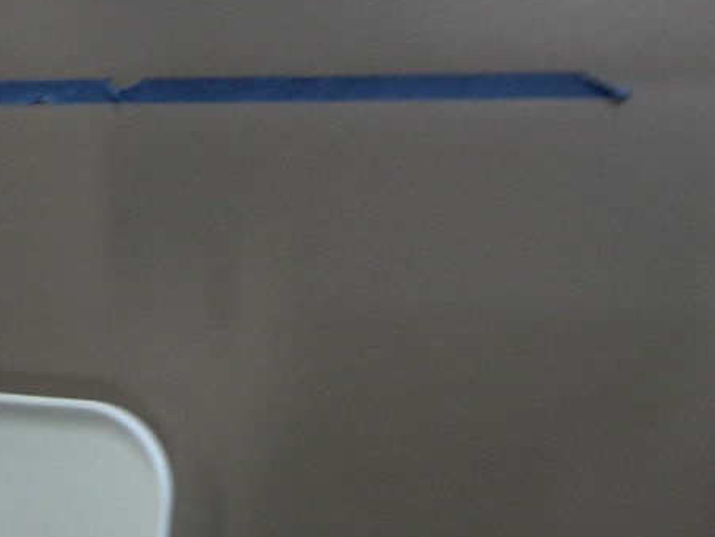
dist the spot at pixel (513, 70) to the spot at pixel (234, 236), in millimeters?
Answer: ~121 millimeters
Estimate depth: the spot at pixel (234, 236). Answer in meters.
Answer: ~0.277 meters
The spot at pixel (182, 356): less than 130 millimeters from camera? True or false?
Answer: false
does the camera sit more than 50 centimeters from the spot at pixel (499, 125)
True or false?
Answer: false
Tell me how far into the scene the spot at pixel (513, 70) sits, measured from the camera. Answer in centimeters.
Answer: ~26.1 centimeters
